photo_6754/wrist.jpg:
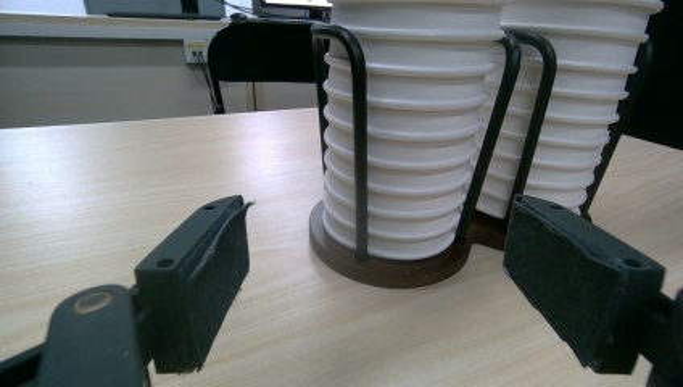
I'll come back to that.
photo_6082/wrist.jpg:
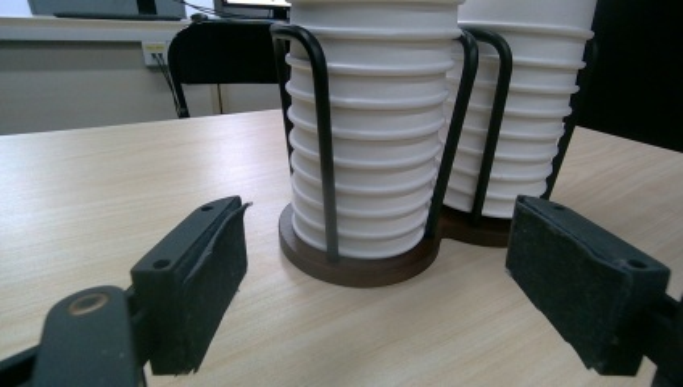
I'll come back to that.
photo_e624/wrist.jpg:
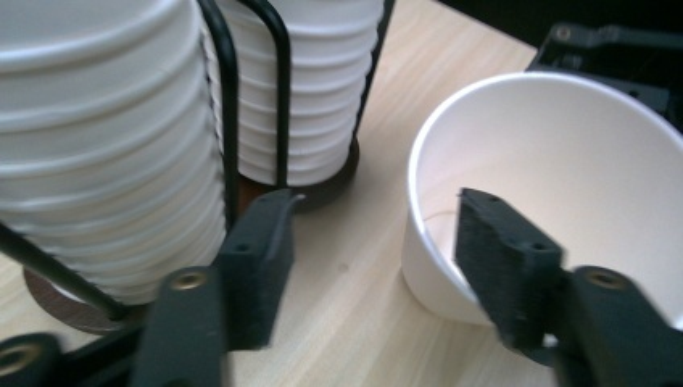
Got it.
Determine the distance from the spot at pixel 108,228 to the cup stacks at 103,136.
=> 0.039 m
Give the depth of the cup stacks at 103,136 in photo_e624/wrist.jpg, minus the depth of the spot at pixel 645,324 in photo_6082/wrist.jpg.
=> 0.026 m
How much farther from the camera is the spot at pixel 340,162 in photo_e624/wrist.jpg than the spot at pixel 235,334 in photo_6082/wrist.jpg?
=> 0.062 m
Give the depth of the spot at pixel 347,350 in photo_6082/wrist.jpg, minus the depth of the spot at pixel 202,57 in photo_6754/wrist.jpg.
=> -1.210 m
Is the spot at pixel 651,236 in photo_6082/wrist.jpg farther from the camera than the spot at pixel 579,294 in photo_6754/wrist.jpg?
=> yes
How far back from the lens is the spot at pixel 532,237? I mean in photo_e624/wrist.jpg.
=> 0.074 m
